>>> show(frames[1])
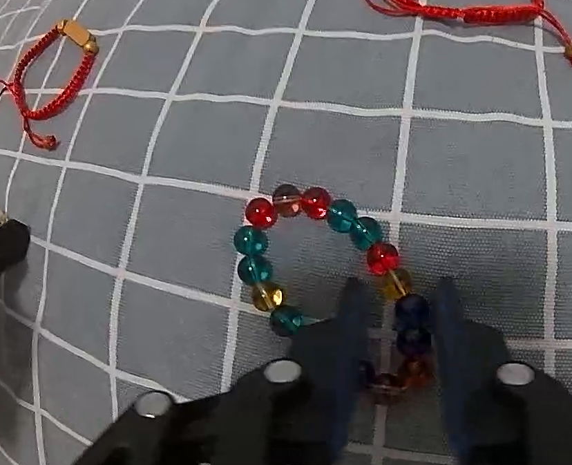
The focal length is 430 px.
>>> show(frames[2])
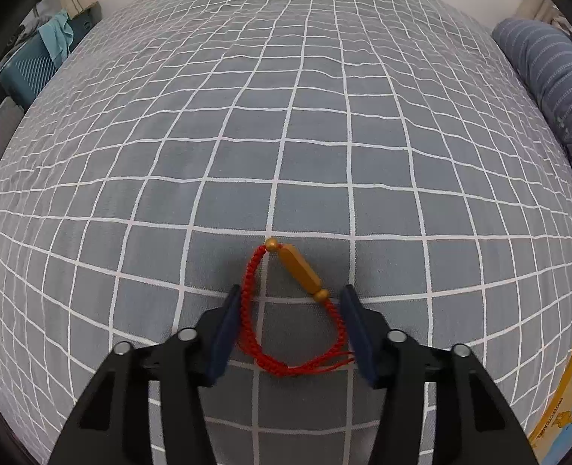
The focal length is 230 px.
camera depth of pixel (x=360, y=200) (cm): 14
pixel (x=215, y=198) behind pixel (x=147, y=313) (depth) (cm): 3
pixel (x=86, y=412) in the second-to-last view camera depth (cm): 15
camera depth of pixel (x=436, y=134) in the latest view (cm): 17
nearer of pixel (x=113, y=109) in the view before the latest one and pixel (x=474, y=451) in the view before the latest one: pixel (x=474, y=451) in the view before the latest one
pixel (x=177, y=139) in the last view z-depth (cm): 16
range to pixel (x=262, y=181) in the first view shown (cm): 14
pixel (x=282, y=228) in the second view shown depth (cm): 13
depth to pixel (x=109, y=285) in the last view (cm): 12
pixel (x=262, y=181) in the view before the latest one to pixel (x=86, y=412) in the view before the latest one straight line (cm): 12
